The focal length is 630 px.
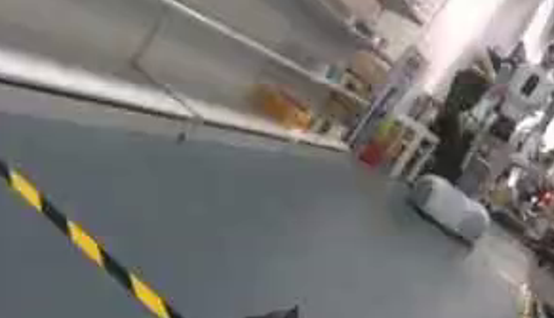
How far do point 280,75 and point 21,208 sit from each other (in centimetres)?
239.7

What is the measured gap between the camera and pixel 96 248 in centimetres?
128.6

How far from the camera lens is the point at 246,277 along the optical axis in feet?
5.14

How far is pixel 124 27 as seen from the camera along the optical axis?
2423mm

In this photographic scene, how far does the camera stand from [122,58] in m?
2.50

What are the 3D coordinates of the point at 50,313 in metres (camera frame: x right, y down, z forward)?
(-0.331, 0.231, 1.011)

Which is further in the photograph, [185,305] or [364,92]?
[364,92]

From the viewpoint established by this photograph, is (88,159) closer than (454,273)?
Yes

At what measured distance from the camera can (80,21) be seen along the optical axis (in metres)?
2.26

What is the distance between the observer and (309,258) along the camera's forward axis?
2023mm

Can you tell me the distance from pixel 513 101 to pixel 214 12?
2344mm

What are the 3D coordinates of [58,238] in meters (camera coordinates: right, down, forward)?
(-0.390, 0.147, 1.235)

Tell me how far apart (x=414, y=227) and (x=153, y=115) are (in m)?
2.05

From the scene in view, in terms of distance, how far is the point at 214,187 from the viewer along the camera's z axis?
85.65 inches

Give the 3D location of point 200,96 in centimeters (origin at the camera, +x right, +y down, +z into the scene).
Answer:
(-34.0, -29.2, 307.2)

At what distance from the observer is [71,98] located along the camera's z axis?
75.12 inches

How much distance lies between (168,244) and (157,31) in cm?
129.6

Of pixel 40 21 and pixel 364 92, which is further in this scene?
pixel 364 92

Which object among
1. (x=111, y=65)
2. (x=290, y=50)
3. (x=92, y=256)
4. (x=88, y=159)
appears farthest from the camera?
(x=290, y=50)

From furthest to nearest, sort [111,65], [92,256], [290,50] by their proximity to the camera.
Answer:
1. [290,50]
2. [111,65]
3. [92,256]

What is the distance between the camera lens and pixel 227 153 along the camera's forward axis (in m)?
2.78

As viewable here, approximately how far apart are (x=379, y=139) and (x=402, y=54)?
2.356ft

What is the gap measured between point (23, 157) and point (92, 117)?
0.52 meters
